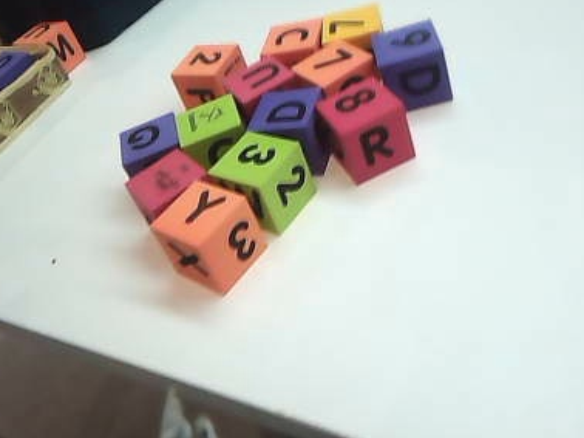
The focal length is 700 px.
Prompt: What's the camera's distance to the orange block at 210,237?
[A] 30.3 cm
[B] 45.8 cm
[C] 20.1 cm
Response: B

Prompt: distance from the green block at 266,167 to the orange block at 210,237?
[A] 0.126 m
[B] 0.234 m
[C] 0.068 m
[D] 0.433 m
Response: C

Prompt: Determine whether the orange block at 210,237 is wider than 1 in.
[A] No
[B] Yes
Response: B

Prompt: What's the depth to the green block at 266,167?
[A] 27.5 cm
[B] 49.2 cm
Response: B

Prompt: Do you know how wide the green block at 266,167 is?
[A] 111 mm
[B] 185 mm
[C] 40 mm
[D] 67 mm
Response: D

